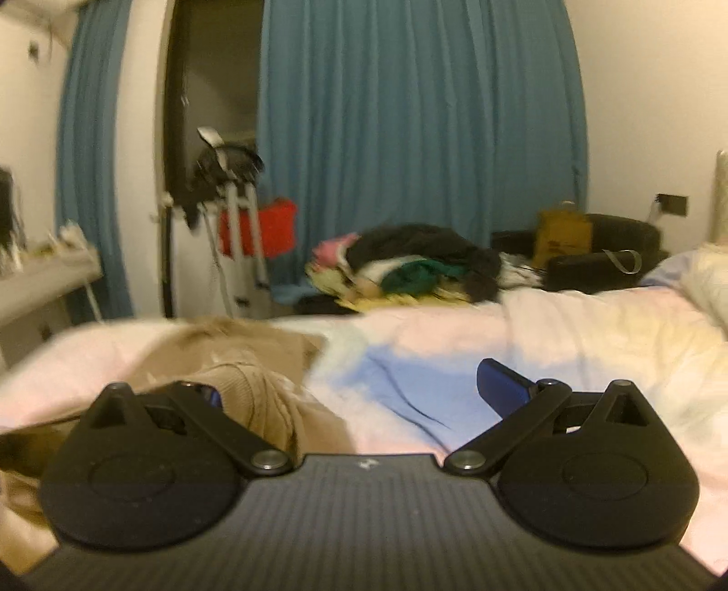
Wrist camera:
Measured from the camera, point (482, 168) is 1463 mm away.
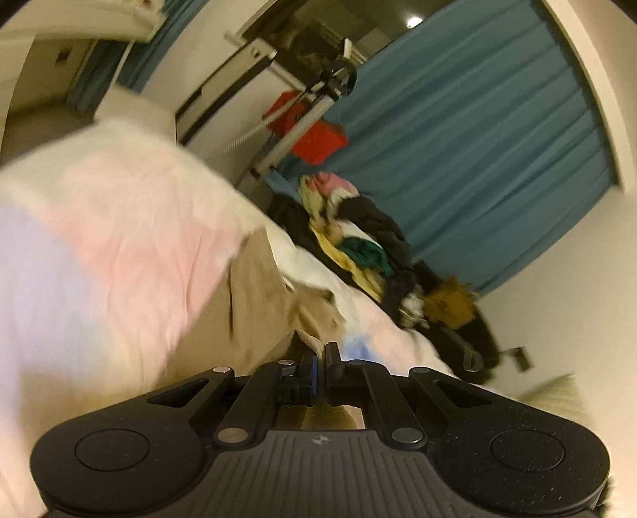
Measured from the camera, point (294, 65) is 1377 mm away.
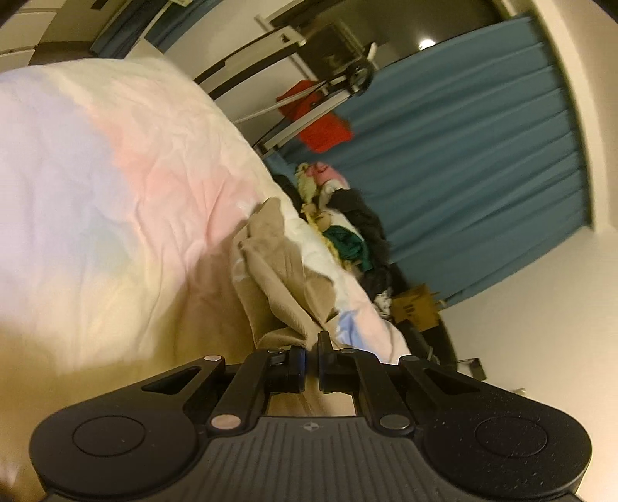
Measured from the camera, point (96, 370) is 163 mm away.
